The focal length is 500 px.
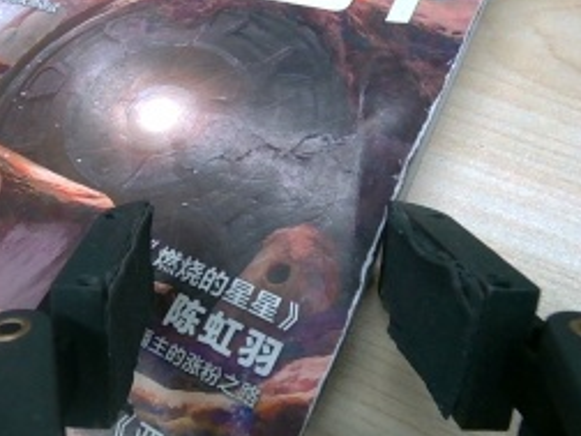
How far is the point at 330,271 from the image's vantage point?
0.098m

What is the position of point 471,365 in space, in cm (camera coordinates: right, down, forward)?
(2.4, 2.0, 7.3)

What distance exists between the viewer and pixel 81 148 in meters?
0.125

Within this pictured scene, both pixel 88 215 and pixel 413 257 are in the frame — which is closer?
pixel 413 257

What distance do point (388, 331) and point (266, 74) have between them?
0.234 feet

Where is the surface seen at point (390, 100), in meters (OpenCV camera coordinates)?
(0.024, -0.029, 0.125)

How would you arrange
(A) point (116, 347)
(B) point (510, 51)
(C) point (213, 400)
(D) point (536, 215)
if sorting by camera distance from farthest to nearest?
(B) point (510, 51), (D) point (536, 215), (C) point (213, 400), (A) point (116, 347)

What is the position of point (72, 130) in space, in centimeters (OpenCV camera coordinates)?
(-5.8, -2.4, 12.7)

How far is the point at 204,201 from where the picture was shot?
0.384ft

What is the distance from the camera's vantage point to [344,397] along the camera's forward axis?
0.342 ft

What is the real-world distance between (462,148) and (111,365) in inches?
3.82

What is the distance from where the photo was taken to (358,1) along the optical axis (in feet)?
0.463

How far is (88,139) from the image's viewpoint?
126mm

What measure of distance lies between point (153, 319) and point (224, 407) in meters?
0.024

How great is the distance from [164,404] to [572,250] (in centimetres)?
9.1

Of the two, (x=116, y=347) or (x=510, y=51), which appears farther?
(x=510, y=51)

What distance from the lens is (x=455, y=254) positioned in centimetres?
7.9

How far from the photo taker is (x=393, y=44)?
13.3 cm

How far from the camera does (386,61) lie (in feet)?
0.428

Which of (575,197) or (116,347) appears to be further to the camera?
(575,197)

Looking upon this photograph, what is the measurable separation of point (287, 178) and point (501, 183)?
5.0 centimetres

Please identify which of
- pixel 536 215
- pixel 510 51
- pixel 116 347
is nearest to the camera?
pixel 116 347

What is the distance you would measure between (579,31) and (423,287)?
0.101m
